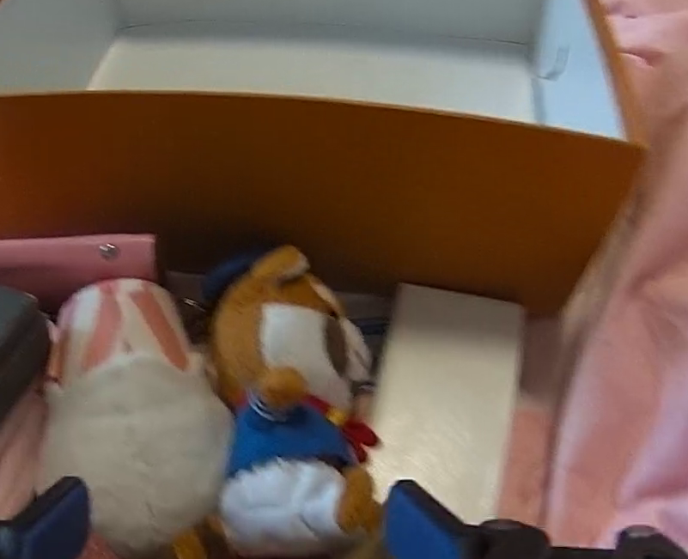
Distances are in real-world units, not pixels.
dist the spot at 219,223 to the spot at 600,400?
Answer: 17.5 cm
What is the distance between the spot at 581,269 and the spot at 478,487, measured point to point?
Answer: 10.3 cm
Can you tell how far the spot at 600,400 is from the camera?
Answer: 24.0 cm
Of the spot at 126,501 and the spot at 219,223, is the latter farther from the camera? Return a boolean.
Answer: true
